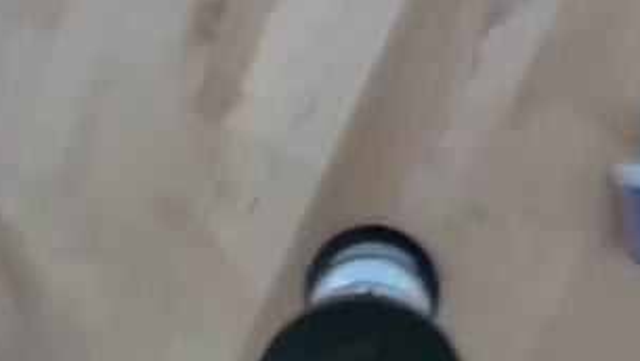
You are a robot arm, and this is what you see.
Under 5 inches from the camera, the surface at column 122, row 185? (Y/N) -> N
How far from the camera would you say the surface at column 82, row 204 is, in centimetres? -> 24.1 centimetres
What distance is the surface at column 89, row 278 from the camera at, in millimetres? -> 244 millimetres
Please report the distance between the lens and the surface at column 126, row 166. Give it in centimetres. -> 23.8 centimetres
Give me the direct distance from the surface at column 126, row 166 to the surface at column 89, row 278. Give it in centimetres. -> 4.0 centimetres
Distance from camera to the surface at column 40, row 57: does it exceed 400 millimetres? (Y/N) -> N
